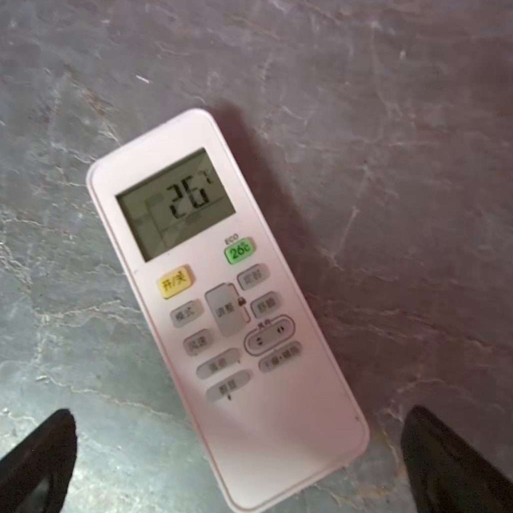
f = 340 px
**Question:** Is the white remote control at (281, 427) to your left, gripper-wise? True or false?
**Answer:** False

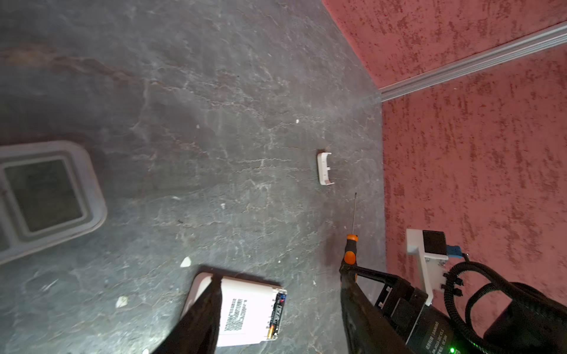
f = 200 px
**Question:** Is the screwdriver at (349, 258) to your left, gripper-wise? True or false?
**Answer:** False

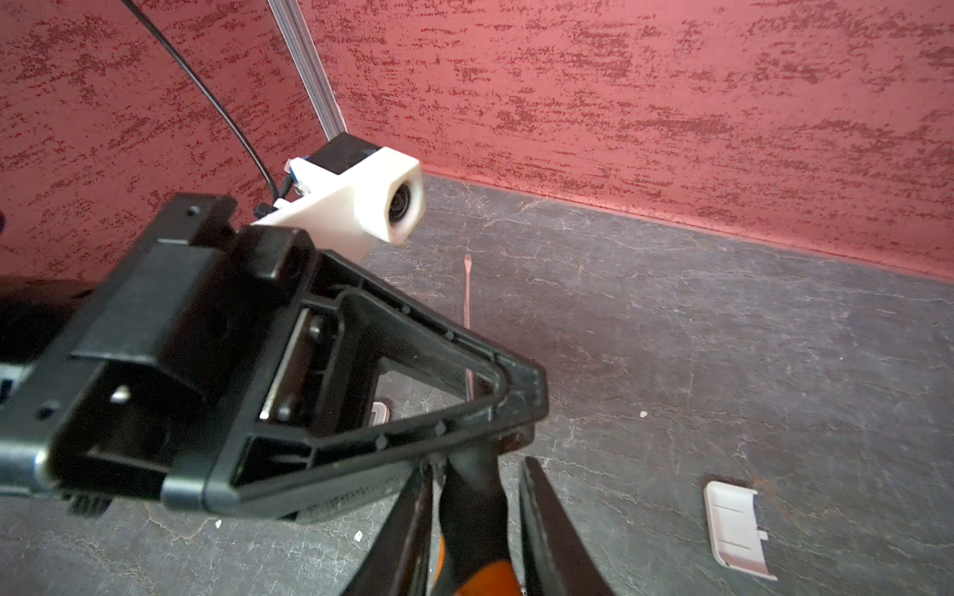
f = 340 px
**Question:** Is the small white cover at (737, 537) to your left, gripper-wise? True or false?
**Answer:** False

